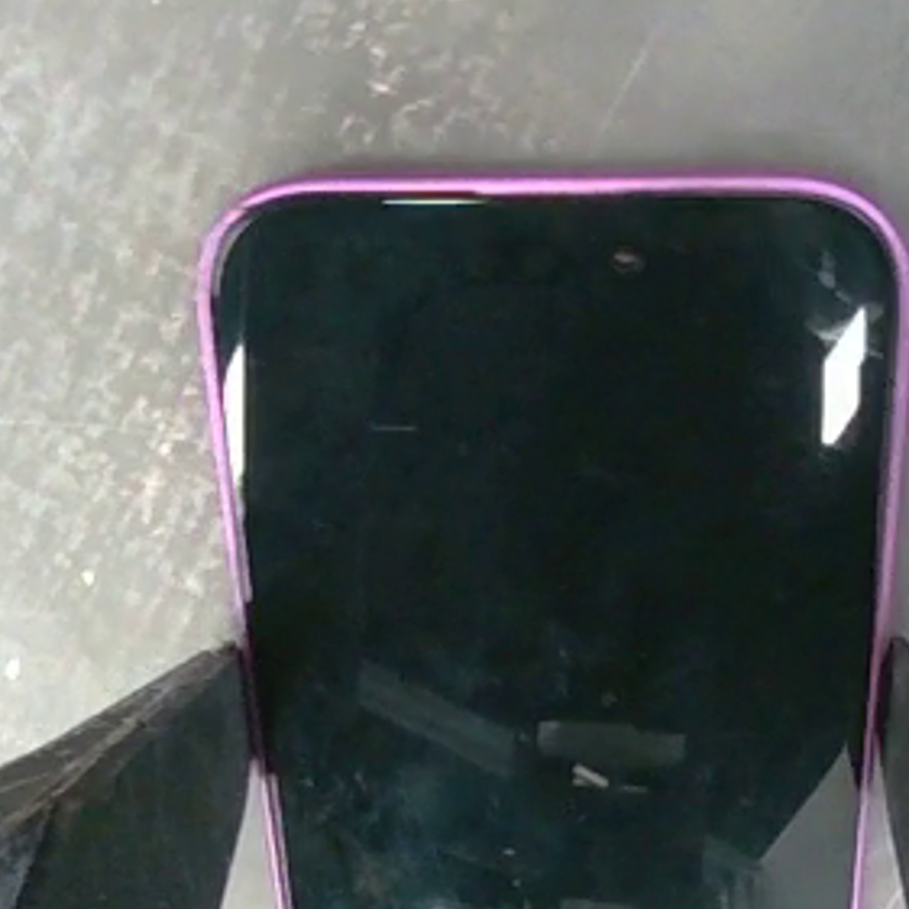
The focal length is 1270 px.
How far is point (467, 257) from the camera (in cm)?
12.6
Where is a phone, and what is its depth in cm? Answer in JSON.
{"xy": [558, 438], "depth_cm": 13.2}
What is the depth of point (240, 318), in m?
0.129
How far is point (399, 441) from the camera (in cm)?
13.3
